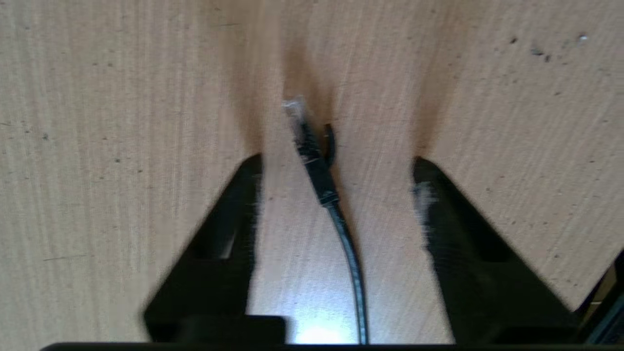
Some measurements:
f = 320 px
i need the depth for the spot at pixel (x=95, y=84)
Measure in inches. Round it.
Answer:
4
Next, the distance between the spot at pixel (x=547, y=96) and the spot at pixel (x=413, y=97). Measure in inches. Round it.
Answer:
2
camera to the spot at pixel (x=567, y=175) distance pls
Measure in inches. Round it.
Answer:
5
